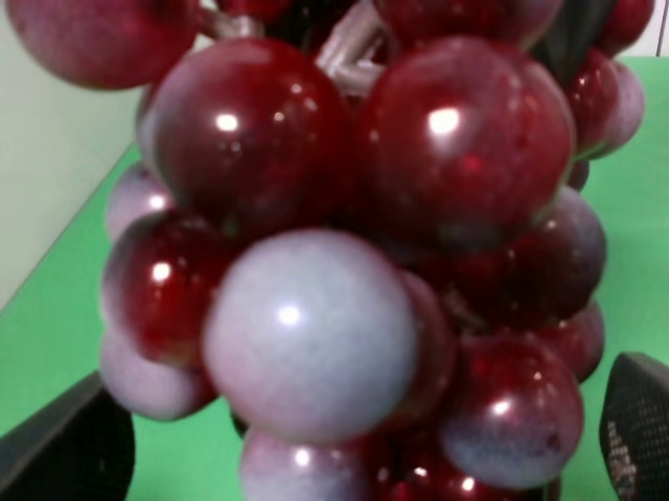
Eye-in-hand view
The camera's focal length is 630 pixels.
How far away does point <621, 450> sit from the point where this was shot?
10.3 cm
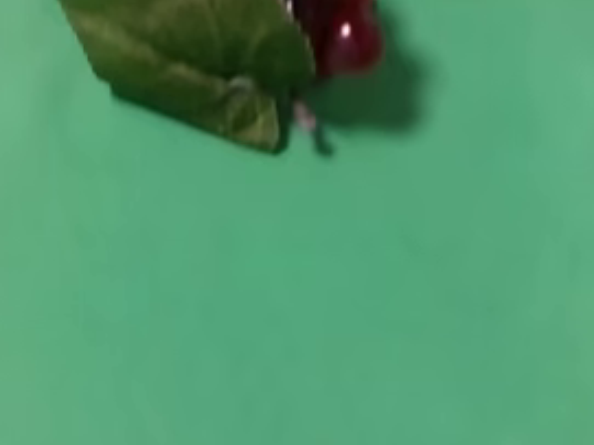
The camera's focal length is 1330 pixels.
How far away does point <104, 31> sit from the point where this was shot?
35.0 cm
